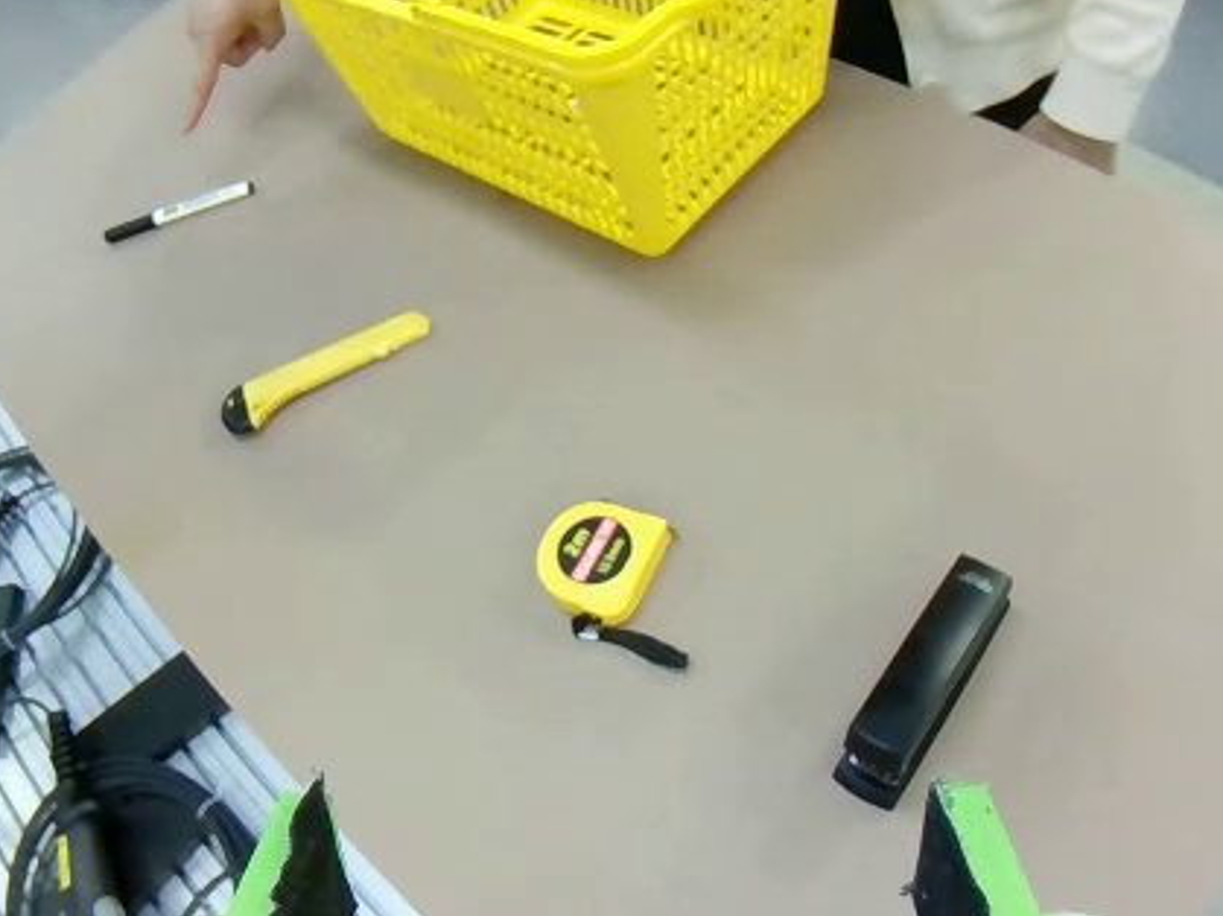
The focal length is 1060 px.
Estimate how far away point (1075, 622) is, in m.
0.48
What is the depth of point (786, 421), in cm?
57.1
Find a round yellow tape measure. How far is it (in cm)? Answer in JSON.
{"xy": [602, 549], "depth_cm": 53.0}
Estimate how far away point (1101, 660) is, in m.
0.47
